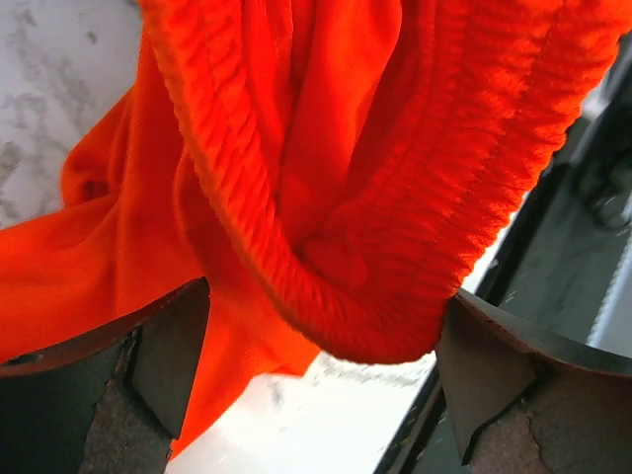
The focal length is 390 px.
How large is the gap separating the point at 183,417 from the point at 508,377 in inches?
3.78

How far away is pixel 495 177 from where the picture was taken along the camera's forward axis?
108 millimetres

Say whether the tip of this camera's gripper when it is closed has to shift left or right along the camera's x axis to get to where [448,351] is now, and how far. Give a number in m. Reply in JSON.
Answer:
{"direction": "right", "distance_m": 0.043}

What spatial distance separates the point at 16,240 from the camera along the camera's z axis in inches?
7.32

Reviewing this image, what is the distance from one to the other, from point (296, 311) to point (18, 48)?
0.703 ft

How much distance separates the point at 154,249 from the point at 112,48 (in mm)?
129

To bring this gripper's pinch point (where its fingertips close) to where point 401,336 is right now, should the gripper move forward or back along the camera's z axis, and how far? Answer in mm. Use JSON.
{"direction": "back", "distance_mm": 25}

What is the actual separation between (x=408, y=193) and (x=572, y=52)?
5.3 cm

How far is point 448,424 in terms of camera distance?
303mm

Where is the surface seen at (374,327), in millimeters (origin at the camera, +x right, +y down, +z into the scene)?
(17, 29, 125)

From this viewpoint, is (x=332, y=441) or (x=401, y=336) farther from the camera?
(x=332, y=441)

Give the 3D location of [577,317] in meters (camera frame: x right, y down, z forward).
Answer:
(0.243, 0.075, 0.364)

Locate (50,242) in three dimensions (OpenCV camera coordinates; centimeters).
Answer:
(-13.4, 0.2, 19.0)

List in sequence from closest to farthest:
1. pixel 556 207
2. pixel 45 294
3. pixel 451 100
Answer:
pixel 451 100
pixel 45 294
pixel 556 207

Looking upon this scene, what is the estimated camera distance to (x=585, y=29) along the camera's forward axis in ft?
0.295

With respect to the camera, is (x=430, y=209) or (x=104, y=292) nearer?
(x=430, y=209)

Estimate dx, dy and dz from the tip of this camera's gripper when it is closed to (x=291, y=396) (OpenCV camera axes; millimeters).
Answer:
(-18, 86, 106)

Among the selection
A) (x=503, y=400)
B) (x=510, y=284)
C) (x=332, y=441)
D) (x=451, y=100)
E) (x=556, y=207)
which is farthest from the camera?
(x=556, y=207)

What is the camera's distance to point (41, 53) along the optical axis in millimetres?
208

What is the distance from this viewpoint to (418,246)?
4.69 inches

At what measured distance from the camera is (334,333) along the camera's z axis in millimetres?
121

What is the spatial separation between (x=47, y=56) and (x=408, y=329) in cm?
23.4

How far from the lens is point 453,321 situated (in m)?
0.119

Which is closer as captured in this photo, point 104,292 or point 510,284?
point 104,292

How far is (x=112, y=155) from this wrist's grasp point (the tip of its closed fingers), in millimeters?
128

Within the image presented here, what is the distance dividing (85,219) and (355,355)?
15.7 centimetres

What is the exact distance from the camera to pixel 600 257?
38.2cm
